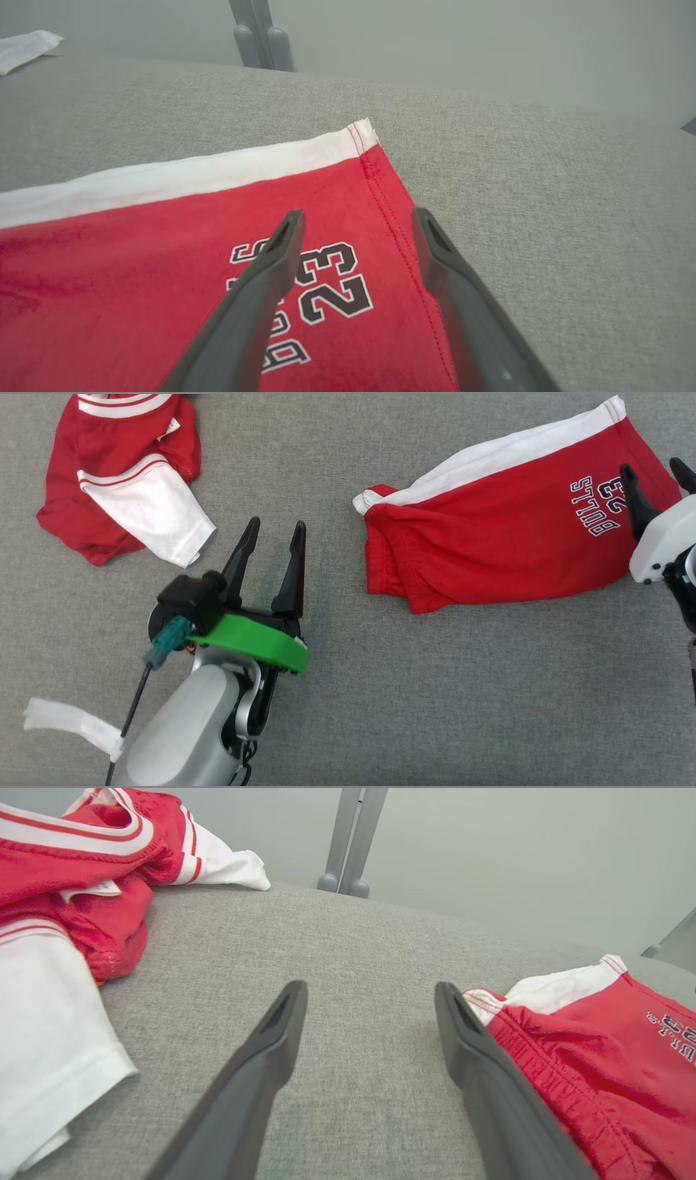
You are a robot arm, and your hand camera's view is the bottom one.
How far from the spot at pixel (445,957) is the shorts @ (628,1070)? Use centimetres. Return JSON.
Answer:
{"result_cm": 15.2}
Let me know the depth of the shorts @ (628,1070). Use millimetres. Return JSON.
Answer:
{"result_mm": 158}
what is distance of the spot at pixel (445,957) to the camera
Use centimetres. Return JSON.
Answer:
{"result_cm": 27.8}
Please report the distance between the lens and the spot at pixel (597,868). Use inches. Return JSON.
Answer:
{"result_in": 27.2}
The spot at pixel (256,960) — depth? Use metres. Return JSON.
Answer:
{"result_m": 0.217}
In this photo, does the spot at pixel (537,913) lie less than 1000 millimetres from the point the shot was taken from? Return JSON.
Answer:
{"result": true}
